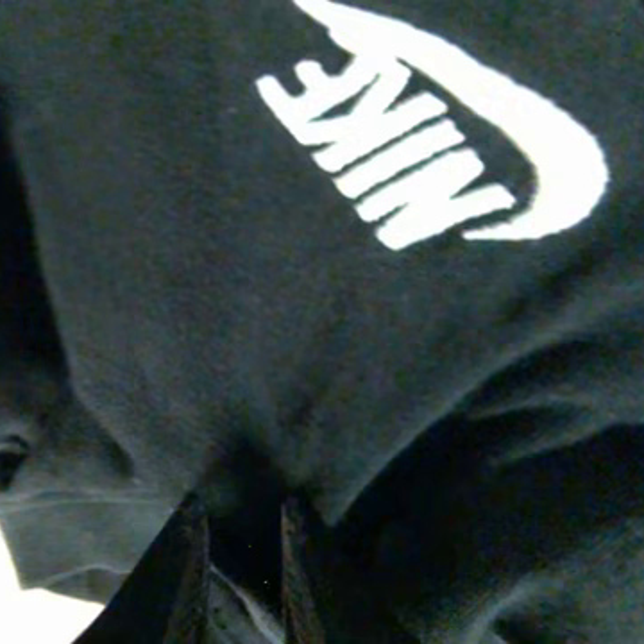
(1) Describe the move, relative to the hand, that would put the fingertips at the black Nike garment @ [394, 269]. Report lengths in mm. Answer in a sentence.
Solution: 25 mm to the right, 37 mm up and 23 mm forward to get there.
